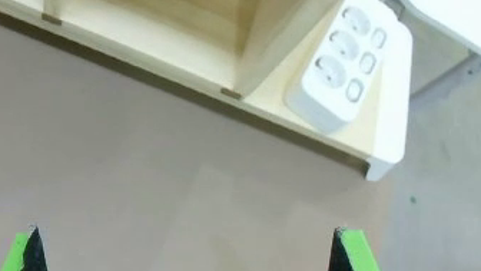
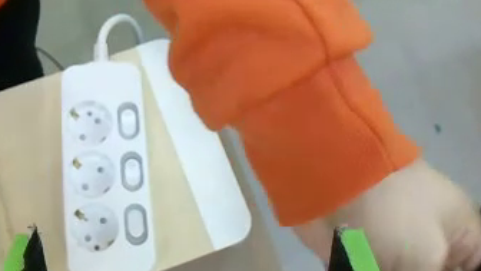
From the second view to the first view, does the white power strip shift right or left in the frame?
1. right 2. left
1
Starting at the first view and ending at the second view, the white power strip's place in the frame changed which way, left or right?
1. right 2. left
2
